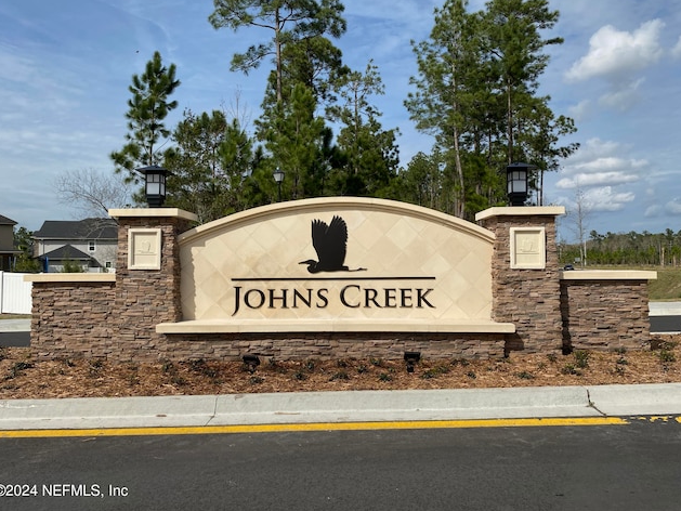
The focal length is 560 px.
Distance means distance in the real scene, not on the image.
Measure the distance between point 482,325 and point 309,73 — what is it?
29983 mm

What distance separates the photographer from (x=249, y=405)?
671 centimetres

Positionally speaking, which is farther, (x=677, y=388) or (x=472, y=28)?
(x=472, y=28)

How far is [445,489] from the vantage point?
446cm

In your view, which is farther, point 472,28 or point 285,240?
point 472,28

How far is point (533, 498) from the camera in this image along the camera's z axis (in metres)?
4.28

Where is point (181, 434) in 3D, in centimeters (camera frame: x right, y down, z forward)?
(-168, 189, 593)

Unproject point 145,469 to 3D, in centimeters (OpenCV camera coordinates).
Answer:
(-172, 189, 496)

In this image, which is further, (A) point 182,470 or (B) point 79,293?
(B) point 79,293

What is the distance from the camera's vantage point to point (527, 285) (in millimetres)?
8887

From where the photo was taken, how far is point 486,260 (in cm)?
916

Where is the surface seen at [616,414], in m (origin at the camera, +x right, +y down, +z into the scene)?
(3.13, 1.80, 6.37)

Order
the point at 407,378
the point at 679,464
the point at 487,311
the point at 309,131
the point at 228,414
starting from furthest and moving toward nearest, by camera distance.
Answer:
the point at 309,131 > the point at 487,311 > the point at 407,378 > the point at 228,414 > the point at 679,464

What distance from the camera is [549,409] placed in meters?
6.56

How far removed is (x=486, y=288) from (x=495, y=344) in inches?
38.3

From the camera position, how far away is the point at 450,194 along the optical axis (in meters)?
43.0

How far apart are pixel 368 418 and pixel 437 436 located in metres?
0.94

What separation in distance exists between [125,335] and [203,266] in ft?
5.29

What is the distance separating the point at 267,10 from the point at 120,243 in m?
24.7

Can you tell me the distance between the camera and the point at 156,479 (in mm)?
4748

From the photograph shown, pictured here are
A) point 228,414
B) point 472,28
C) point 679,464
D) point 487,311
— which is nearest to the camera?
point 679,464

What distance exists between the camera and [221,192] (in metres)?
25.5

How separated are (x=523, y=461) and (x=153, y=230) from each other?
257 inches
